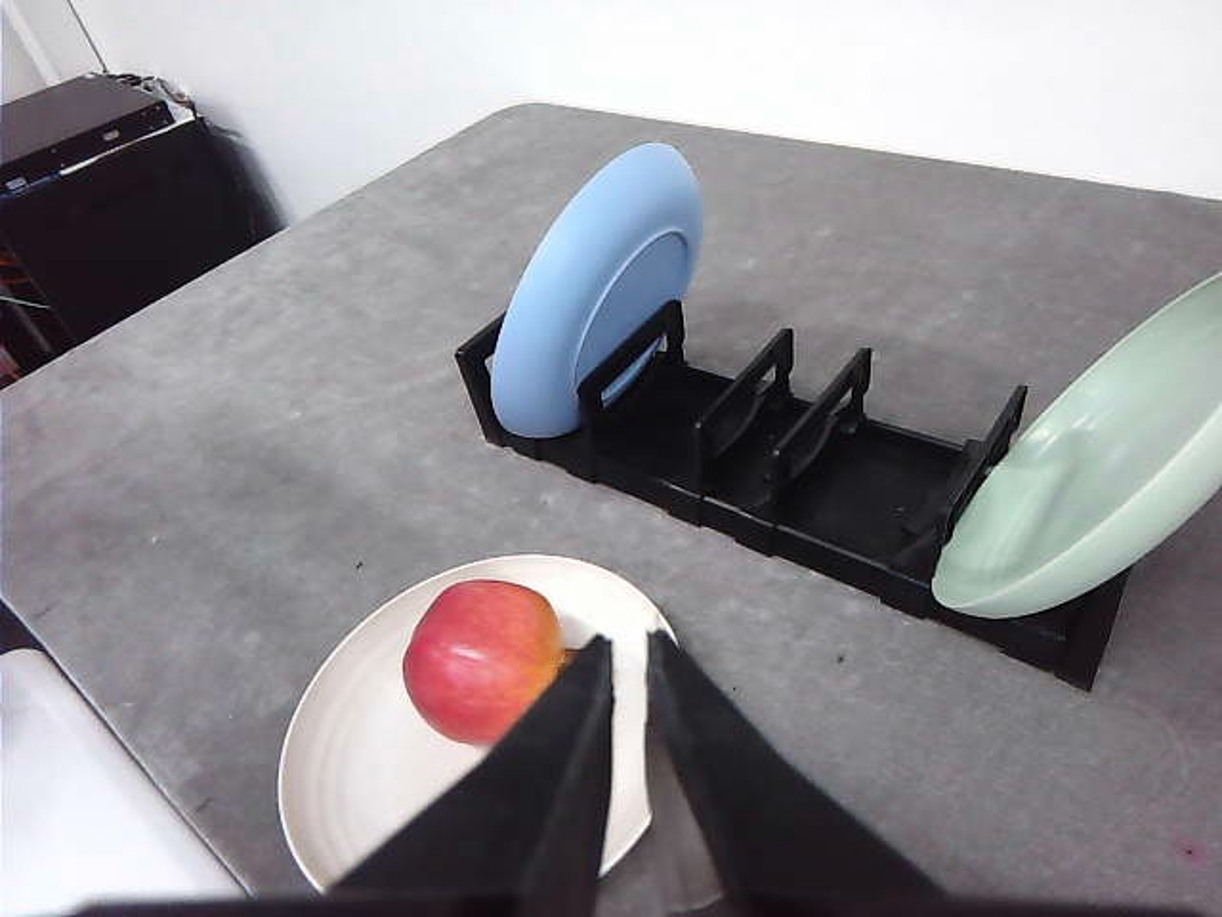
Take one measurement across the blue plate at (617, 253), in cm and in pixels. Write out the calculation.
Actual span ≈ 18.2 cm
Edge pixels: (496, 410), (689, 168)
Apparent span = sqrt((689 - 496)^2 + (410 - 168)^2) = 310 px
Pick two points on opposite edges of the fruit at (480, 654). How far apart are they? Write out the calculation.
Actual span ≈ 7.6 cm
Edge pixels: (425, 716), (536, 593)
Apparent span = sqrt((536 - 425)^2 + (716 - 593)^2) = 166 px
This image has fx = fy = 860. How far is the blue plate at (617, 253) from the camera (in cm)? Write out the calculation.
Depth = focal length * actual span / apparent span = 860 * 18.2 / 310 = 50.5 cm
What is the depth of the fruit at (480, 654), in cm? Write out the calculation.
Depth = focal length * actual span / apparent span = 860 * 7.6 / 166 = 39.4 cm
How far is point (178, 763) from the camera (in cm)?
45.8
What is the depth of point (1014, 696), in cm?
40.7
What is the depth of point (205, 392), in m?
0.72
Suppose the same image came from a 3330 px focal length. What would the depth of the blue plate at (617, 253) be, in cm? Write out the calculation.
Depth = focal length * actual span / apparent span = 3330 * 18.2 / 310 = 195.5 cm
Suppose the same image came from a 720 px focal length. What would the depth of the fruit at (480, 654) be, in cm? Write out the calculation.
Depth = focal length * actual span / apparent span = 720 * 7.6 / 166 = 33.0 cm
